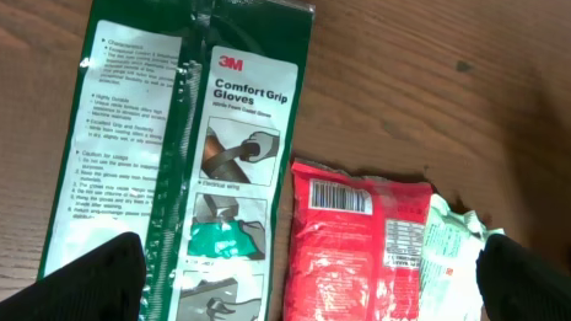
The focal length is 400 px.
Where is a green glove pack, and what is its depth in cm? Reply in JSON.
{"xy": [177, 139], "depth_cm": 24.4}
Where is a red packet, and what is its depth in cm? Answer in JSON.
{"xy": [361, 250], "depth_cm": 26.0}
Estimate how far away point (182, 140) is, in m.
0.245
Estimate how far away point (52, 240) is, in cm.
21.9
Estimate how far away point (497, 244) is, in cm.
8.7
